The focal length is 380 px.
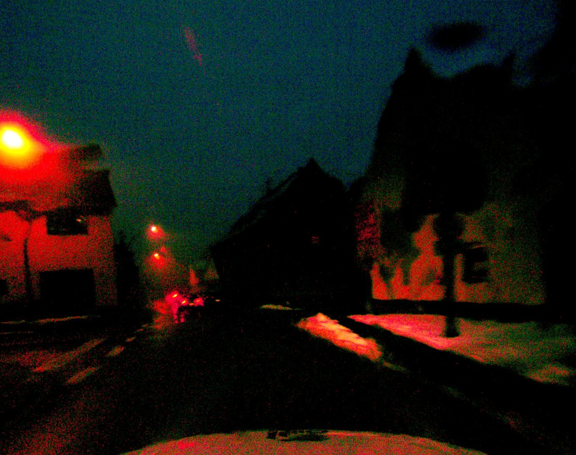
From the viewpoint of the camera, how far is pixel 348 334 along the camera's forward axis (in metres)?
10.5

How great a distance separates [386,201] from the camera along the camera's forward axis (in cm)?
1672

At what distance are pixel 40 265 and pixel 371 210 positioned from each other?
54.5 ft

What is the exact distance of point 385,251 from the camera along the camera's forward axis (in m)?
16.7

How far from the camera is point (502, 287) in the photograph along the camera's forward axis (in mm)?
11529

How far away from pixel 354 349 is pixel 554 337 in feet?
14.1

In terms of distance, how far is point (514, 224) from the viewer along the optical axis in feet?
37.1

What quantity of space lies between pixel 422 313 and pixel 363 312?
2860mm

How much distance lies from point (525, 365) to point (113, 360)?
8.43 meters

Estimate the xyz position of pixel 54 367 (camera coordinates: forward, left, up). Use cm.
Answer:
(778, 502, -296)

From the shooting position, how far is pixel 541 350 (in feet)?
22.6

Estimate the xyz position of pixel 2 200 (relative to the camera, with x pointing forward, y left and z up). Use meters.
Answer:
(18.62, 13.68, 1.22)

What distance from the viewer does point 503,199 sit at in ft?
38.4

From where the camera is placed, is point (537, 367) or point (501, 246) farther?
point (501, 246)

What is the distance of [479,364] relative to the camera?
6396mm

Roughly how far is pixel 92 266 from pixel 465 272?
1824cm

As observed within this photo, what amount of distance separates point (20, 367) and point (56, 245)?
13.5 metres

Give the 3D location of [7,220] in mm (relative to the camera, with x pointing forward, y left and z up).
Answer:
(18890, 13756, 294)

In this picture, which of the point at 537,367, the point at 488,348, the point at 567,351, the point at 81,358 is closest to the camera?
the point at 537,367

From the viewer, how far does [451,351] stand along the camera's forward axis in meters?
7.47

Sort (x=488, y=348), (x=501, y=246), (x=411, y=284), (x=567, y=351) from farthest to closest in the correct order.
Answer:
1. (x=411, y=284)
2. (x=501, y=246)
3. (x=488, y=348)
4. (x=567, y=351)

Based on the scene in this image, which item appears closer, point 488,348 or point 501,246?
point 488,348
